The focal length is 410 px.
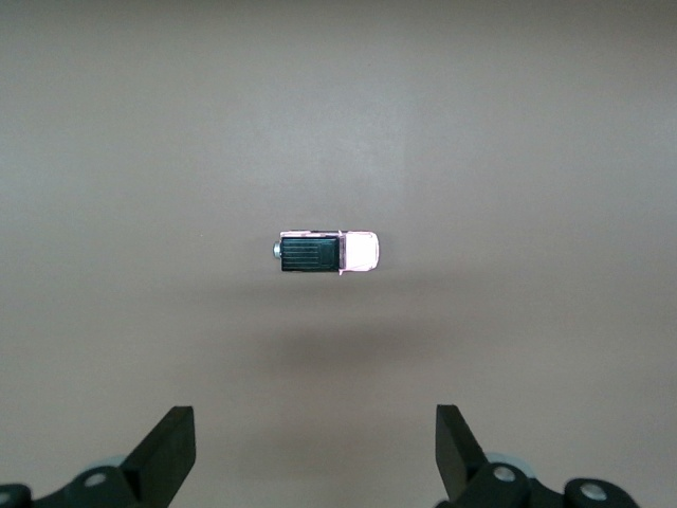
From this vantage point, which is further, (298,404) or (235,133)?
(298,404)

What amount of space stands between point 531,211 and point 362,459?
1.370 ft

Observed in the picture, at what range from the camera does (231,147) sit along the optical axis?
1.741 feet

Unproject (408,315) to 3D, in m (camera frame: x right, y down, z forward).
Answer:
(0.091, 0.078, 0.558)

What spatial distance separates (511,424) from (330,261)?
352 millimetres

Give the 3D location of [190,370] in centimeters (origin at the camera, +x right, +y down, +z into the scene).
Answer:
(-21.0, 15.6, 56.8)

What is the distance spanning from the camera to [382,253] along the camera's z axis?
1.799 feet

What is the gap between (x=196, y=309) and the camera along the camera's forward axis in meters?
0.56

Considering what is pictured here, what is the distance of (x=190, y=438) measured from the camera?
5.92 inches

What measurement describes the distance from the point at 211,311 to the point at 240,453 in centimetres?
21.1

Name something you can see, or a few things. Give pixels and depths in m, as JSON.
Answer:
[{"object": "bare brown table", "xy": [530, 127], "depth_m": 0.527}, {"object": "pink jeep toy", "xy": [328, 251], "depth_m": 0.498}]

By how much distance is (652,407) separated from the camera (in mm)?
574

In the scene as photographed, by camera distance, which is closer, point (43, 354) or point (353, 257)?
point (353, 257)

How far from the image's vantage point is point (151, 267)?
1.805ft

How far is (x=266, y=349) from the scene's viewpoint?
56.4cm

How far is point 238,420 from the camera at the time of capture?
577mm

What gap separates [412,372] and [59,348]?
490 millimetres
